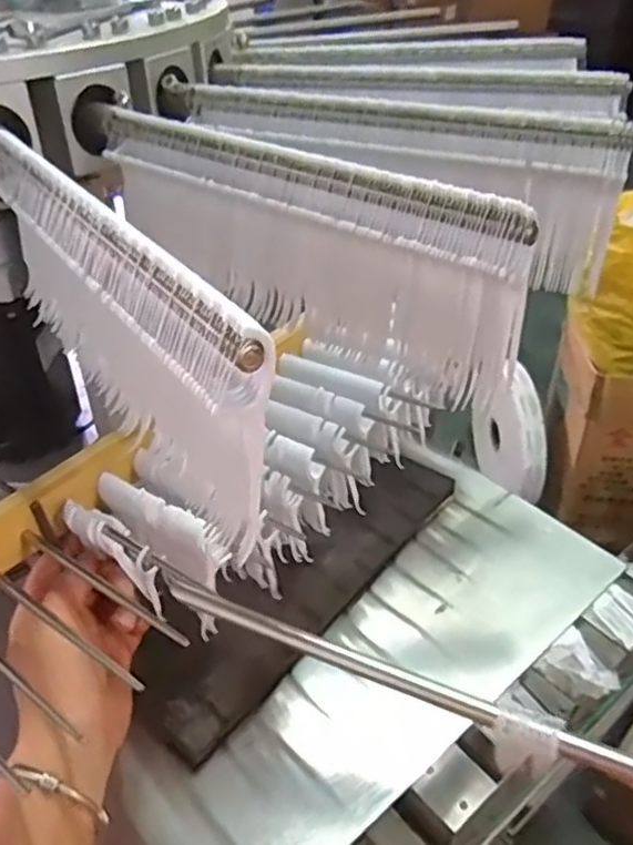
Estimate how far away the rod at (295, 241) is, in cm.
28.1
